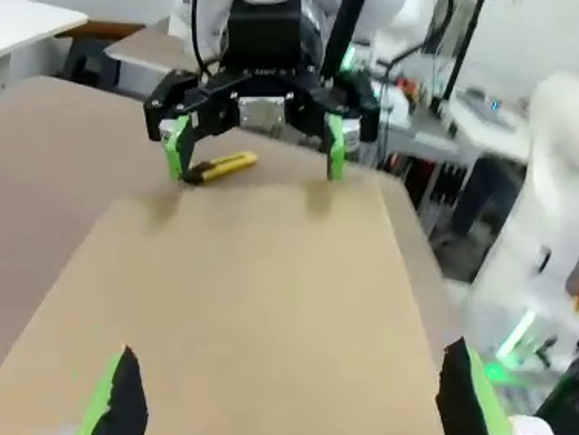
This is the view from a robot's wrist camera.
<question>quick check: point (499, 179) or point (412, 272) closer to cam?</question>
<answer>point (412, 272)</answer>
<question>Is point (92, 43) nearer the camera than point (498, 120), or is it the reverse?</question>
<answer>The closer one is point (498, 120).</answer>
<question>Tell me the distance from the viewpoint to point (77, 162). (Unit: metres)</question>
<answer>0.58 metres or so.</answer>
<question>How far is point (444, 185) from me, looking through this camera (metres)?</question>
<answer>Point (444, 185) sits about 1.82 metres away.</answer>
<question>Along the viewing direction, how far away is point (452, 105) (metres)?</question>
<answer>I'd estimate 2.11 metres.</answer>
